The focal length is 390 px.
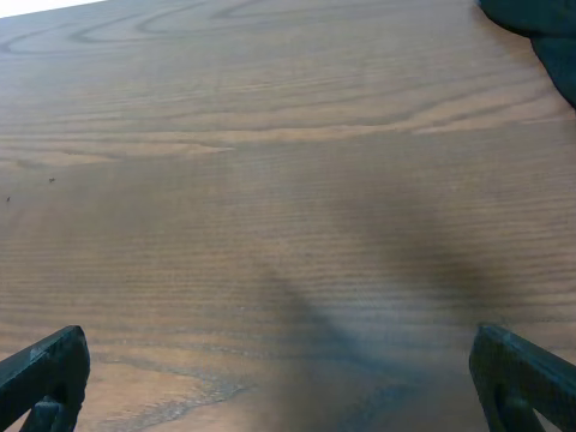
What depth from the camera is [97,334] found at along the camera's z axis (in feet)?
0.758

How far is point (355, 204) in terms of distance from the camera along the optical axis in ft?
0.864

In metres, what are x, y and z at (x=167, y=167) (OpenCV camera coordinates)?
(-0.098, -0.039, 0.313)

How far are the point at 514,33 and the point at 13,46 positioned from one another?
595mm

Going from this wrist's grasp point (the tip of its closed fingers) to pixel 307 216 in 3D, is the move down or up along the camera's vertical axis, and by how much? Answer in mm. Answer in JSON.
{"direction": "up", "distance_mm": 34}

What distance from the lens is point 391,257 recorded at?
0.775ft

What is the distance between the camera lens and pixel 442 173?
0.270m

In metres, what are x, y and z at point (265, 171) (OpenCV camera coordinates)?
(-0.017, -0.034, 0.295)

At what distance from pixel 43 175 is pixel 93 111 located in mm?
88

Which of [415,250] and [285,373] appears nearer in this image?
[285,373]

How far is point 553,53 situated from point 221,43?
31.1cm

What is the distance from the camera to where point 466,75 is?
12.99 inches

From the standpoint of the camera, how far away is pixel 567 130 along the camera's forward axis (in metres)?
0.278

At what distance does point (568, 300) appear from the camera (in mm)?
207

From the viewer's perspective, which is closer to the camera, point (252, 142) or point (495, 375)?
point (495, 375)

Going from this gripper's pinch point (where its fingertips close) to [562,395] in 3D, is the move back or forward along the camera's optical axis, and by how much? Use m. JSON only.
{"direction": "back", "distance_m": 0.027}

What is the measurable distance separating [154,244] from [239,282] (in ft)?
0.235

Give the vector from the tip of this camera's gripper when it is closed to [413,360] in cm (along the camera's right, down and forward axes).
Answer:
(6.7, 3.9, 10.4)

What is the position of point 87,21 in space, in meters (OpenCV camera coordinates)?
(-0.274, -0.266, 0.517)

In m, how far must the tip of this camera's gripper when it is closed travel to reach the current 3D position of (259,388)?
0.119

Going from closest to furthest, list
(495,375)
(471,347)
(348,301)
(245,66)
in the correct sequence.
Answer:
(495,375)
(471,347)
(348,301)
(245,66)

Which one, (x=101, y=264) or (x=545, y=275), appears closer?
(x=545, y=275)

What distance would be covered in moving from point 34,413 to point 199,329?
14.6 cm

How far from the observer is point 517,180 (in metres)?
0.258

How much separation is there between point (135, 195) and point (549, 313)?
27.9 centimetres

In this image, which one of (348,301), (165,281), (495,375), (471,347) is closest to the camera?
(495,375)

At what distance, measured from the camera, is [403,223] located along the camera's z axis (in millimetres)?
250
